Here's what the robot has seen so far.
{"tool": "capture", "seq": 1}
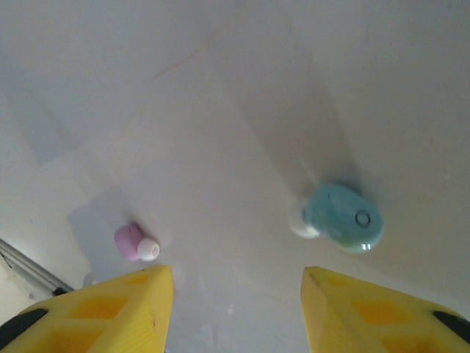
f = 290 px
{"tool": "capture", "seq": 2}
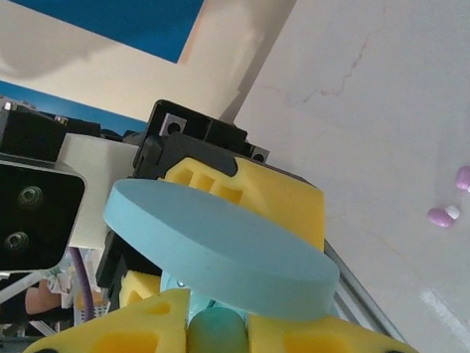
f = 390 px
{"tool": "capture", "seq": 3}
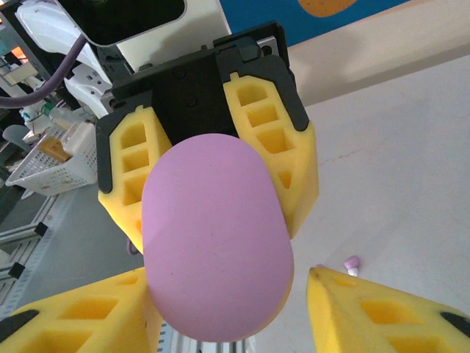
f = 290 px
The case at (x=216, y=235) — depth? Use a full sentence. The case at (x=216, y=235) lies at roughly 7.4 centimetres from the camera.
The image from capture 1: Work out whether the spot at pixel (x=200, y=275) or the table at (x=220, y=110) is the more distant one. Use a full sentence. Of the pair the spot at pixel (x=200, y=275) and the table at (x=220, y=110), the one farther out is the spot at pixel (x=200, y=275).
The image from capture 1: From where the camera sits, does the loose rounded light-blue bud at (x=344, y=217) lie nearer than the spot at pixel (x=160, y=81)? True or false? True.
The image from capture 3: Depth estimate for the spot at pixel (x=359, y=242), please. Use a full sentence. The camera sees the spot at pixel (x=359, y=242) at a depth of 40.2 centimetres.
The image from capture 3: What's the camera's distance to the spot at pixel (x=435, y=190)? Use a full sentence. The spot at pixel (x=435, y=190) lies at roughly 41.3 centimetres from the camera.
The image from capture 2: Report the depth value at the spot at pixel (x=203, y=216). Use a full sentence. The distance between the camera and the spot at pixel (x=203, y=216) comes out to 8.8 centimetres.
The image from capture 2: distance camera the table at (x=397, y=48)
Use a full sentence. The camera is separated from the table at (x=397, y=48) by 46.2 centimetres.
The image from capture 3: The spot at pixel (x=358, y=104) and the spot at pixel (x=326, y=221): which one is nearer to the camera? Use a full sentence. Between the spot at pixel (x=358, y=104) and the spot at pixel (x=326, y=221), the lens is nearest to the spot at pixel (x=326, y=221).
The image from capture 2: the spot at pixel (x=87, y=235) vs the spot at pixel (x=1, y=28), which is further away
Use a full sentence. When the spot at pixel (x=87, y=235) and the spot at pixel (x=1, y=28) are compared by camera distance, the farther is the spot at pixel (x=1, y=28).
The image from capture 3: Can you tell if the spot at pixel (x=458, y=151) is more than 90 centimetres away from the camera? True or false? False.
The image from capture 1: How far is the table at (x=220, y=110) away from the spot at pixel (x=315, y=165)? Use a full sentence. The actual distance between the table at (x=220, y=110) and the spot at pixel (x=315, y=165) is close to 3.6 centimetres.
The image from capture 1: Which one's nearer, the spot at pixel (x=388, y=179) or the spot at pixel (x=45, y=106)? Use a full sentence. Out of the spot at pixel (x=388, y=179) and the spot at pixel (x=45, y=106), closest to the camera is the spot at pixel (x=388, y=179).
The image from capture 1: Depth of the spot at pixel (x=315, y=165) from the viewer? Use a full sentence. From the lens, the spot at pixel (x=315, y=165) is about 8.8 centimetres away.
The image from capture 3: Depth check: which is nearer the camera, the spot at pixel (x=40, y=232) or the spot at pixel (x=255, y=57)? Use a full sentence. When the spot at pixel (x=40, y=232) and the spot at pixel (x=255, y=57) are compared by distance to the camera, the closer is the spot at pixel (x=255, y=57).
